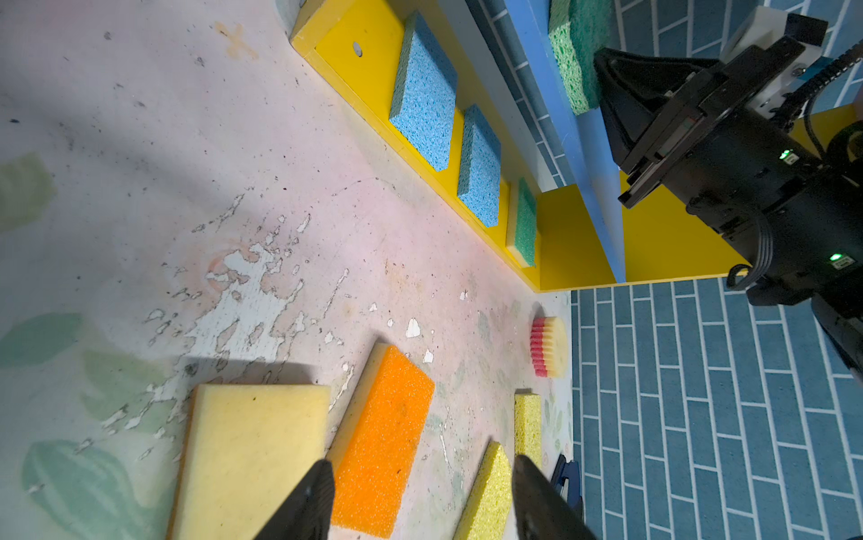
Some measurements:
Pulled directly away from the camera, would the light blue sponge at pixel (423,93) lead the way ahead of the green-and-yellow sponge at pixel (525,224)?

No.

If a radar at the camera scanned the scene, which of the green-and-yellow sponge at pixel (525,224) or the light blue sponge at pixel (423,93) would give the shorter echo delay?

The light blue sponge.

